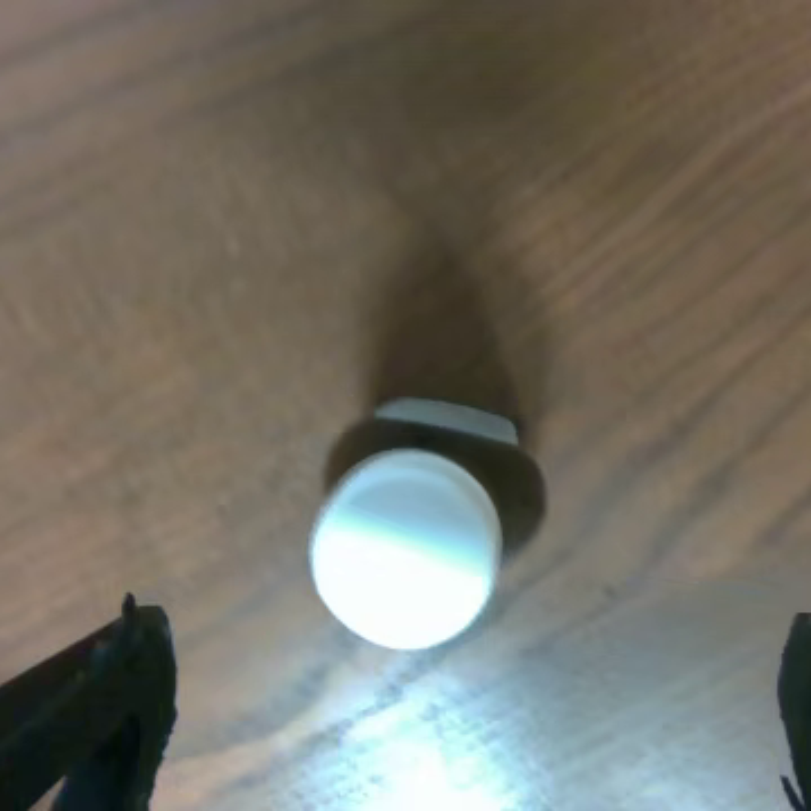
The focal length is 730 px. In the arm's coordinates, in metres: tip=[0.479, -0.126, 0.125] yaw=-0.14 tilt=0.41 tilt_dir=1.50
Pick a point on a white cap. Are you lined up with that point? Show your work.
White cap: pixel (408, 528)
Where the gripper would land: (480, 607)
Error right in the image ~ -0.012 m
Error up in the image ~ 0.013 m
Image right, in the arm's axes = (cos(yaw), sin(yaw)) = (cos(-0.14), sin(-0.14)) = (0.990, -0.140)
Image up, in the arm's axes = (-sin(yaw), cos(yaw)) = (0.140, 0.990)
Move = error right * image right + error up * image up = -0.012 * (0.990, -0.140) + 0.013 * (0.140, 0.990) = (-0.010, 0.015) m
New position = tip + move = (0.479, -0.126) + (-0.010, 0.015) = (0.469, -0.111) m
Length of the move = sqrt((-0.010)**2 + 0.015**2) = 0.018 m
Lined up (within 0.02 m)? 0.018 < 0.02, so yes
